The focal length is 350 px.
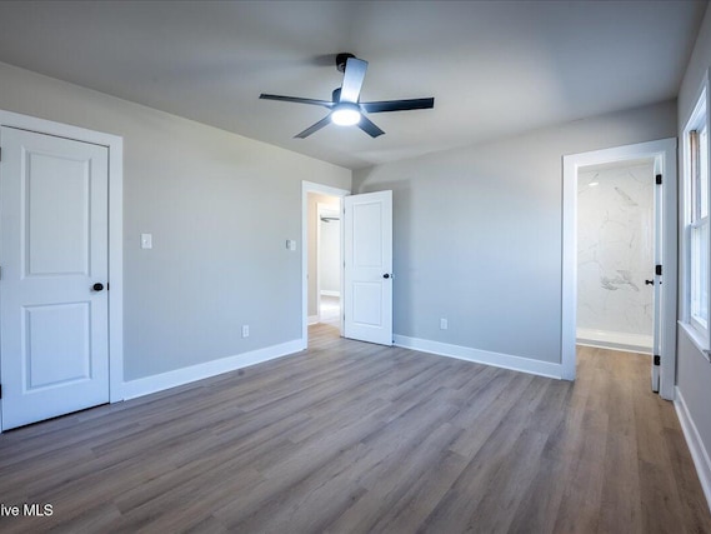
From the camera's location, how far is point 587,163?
11.3 feet

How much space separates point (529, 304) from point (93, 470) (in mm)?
3902

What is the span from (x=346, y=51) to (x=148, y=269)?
241 centimetres

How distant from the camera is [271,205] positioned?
409cm

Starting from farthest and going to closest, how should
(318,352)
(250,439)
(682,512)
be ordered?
(318,352), (250,439), (682,512)

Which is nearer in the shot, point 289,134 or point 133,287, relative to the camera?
point 133,287

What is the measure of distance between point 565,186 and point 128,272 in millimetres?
4163

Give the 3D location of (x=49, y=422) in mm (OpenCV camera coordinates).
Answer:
(-2281, 1152, 2458)

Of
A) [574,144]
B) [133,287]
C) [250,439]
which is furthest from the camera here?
[574,144]

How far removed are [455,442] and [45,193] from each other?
340 centimetres

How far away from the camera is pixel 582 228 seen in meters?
5.43

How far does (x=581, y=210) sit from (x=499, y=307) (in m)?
2.67

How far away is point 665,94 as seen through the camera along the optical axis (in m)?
2.93

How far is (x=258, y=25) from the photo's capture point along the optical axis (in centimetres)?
196

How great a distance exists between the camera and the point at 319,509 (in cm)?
167

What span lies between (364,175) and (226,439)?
12.9 ft

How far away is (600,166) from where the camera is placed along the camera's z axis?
5058 mm

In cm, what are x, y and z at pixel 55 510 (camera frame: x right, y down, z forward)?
(-146, 118, 160)

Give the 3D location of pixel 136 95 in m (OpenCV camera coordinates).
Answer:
(-1.80, -1.40, 2.75)

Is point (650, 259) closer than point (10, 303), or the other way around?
point (10, 303)

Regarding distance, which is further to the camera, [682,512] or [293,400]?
[293,400]

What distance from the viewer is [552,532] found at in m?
1.58

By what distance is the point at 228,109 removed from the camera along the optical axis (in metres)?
3.04
